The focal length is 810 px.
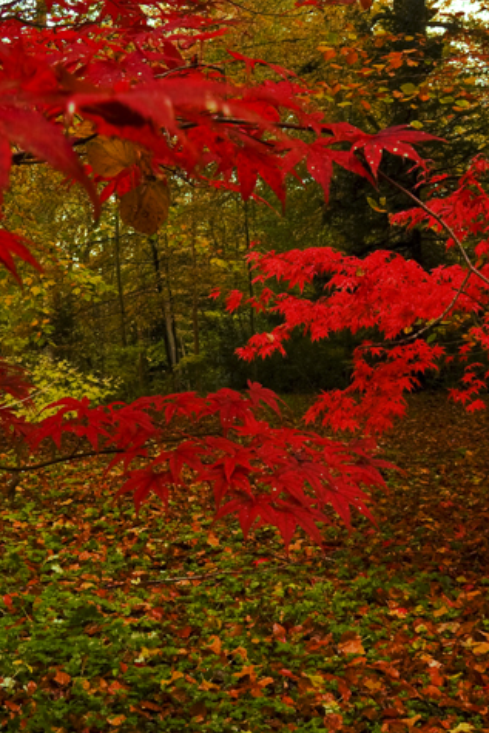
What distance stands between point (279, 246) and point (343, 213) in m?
1.45

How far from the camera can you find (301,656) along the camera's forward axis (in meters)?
4.14

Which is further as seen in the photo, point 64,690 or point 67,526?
point 67,526

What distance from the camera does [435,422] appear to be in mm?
10371

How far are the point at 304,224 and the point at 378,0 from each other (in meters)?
3.91

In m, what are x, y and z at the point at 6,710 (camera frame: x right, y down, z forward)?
(-0.97, 1.39, 3.44)

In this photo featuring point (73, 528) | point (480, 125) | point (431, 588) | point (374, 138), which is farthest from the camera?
point (480, 125)

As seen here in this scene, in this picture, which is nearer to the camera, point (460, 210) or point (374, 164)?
point (374, 164)

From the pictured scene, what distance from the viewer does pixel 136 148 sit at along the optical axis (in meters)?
1.34

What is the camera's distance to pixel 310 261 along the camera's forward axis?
16.3ft

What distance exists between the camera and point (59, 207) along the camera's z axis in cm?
1237

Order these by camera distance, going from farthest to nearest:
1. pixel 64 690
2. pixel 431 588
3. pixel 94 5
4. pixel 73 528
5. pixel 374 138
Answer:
pixel 73 528 → pixel 431 588 → pixel 64 690 → pixel 94 5 → pixel 374 138

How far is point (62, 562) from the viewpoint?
5.36 metres

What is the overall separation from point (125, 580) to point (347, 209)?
8.41m

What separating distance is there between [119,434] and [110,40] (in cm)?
111

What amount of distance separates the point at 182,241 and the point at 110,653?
9.69m

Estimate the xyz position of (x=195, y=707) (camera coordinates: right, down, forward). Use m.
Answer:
(-0.21, 1.45, 3.62)

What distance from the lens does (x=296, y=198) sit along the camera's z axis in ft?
43.4

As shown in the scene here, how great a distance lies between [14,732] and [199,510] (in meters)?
3.60

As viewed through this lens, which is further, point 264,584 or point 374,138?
point 264,584

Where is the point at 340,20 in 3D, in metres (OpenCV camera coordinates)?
(1.25, -4.51, 10.14)

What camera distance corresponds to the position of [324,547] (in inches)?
227

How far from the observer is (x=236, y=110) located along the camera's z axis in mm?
1046
